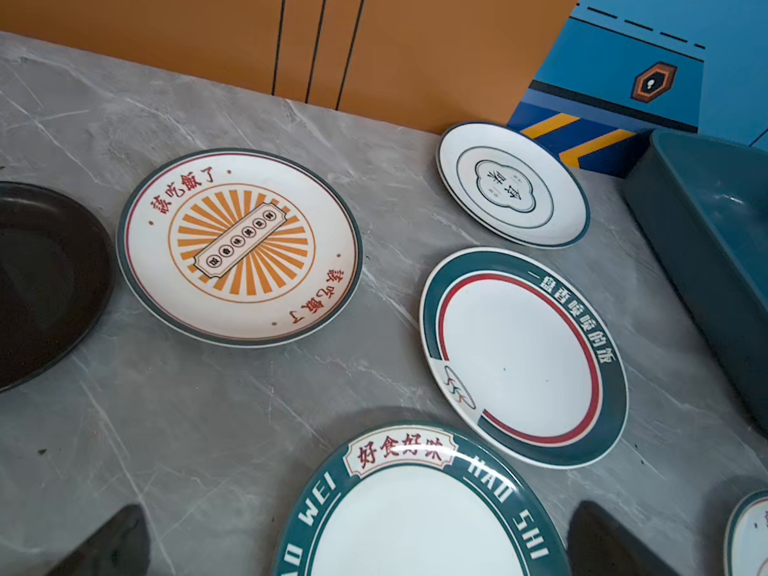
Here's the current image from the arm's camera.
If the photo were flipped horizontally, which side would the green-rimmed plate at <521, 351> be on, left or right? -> Left
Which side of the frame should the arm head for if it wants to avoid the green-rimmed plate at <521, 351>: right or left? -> Left
